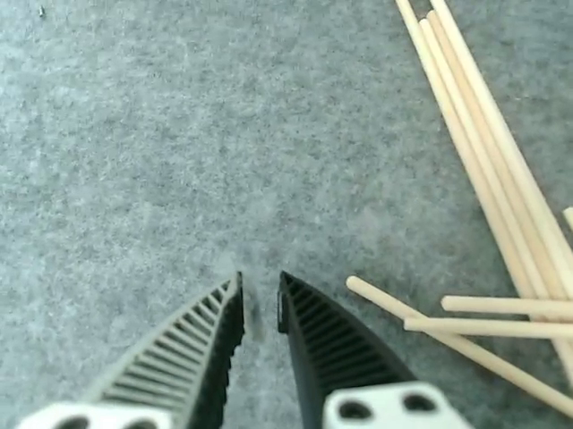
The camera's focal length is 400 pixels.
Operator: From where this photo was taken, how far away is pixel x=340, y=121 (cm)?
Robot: 19.8 cm
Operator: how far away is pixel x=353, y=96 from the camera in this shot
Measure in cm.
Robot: 20.2 cm
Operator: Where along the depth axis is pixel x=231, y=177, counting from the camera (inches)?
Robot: 7.7 in
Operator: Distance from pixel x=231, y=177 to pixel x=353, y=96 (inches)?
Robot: 2.9 in
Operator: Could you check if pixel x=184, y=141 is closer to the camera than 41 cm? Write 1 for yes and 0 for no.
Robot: 1
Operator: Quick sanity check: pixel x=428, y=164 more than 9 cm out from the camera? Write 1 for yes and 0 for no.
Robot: 1
